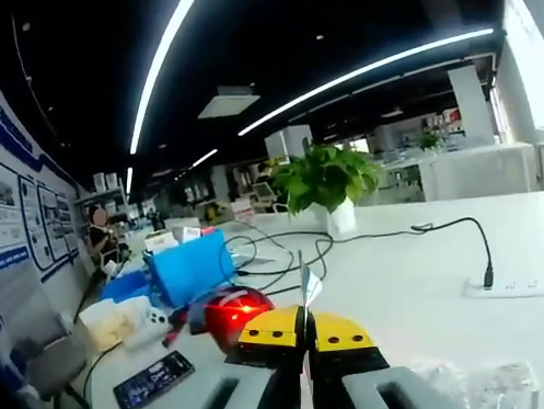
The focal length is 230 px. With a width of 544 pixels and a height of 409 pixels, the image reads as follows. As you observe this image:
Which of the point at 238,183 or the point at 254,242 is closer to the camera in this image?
the point at 254,242

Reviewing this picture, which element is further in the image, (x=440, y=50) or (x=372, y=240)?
(x=440, y=50)

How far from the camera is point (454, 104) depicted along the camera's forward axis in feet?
11.78

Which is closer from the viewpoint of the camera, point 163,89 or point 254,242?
point 254,242

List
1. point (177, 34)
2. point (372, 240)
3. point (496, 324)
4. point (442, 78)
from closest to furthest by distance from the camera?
point (496, 324)
point (372, 240)
point (177, 34)
point (442, 78)

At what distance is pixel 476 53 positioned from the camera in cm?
234.8

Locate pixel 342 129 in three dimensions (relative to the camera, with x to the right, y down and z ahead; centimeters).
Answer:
(164.0, -179.5, 517.8)

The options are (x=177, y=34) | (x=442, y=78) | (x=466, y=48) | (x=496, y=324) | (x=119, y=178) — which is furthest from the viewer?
(x=119, y=178)

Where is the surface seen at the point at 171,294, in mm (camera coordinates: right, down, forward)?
(-262, 223, 517)

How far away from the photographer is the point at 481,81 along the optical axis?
2930 millimetres

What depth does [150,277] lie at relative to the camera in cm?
63.5

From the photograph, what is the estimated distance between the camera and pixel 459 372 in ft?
0.46

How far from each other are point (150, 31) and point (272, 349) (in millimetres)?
2778

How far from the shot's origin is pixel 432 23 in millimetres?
1874

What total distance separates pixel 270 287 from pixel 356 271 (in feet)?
0.67

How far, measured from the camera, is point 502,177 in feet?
1.80

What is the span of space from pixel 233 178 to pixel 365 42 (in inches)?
161.79

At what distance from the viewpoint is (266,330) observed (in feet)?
0.28

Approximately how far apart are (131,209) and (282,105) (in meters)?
4.37

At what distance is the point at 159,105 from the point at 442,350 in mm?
4373

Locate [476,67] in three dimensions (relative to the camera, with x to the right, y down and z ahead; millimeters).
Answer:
(4105, -2924, 2750)

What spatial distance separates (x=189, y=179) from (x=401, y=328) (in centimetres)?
585.5

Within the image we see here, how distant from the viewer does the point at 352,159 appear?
2.243ft
